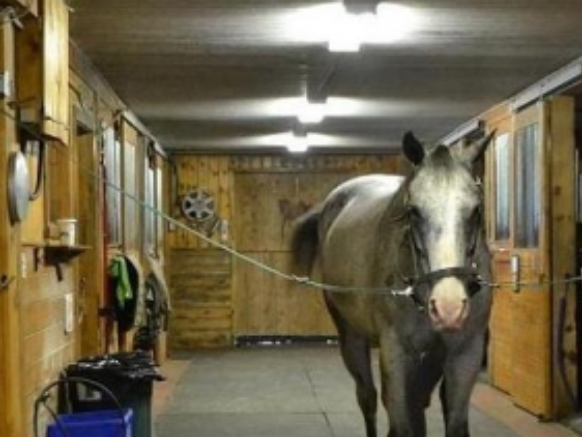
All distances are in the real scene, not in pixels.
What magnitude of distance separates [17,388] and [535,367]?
4502 millimetres

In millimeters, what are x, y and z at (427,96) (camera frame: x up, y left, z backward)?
(997, -1115, -8969)

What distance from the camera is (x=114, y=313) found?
7.81 m

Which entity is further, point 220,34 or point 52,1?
point 220,34

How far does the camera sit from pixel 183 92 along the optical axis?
8927mm

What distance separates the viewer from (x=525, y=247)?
27.9 ft

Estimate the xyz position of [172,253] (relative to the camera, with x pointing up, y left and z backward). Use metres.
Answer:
(-0.45, 1.49, -14.29)

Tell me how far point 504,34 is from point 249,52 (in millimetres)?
1662

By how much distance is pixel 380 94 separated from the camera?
8.91m

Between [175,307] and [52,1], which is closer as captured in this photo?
[52,1]

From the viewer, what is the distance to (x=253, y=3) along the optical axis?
556 cm

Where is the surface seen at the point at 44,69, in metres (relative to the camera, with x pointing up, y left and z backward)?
(0.64, 1.06, -4.95)

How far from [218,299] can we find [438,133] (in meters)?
3.87

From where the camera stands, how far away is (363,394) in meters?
5.49

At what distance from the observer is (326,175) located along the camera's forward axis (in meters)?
14.7

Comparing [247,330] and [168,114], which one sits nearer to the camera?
[168,114]

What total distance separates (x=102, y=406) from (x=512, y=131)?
14.7 ft

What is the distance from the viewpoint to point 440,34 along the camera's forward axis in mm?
6298

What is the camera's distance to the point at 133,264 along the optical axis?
817 cm

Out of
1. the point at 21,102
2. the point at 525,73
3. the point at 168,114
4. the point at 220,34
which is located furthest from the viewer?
the point at 168,114

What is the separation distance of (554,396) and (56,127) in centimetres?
433

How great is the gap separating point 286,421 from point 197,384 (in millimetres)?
2516

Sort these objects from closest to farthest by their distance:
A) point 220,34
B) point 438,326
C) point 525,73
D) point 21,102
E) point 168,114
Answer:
point 438,326, point 21,102, point 220,34, point 525,73, point 168,114
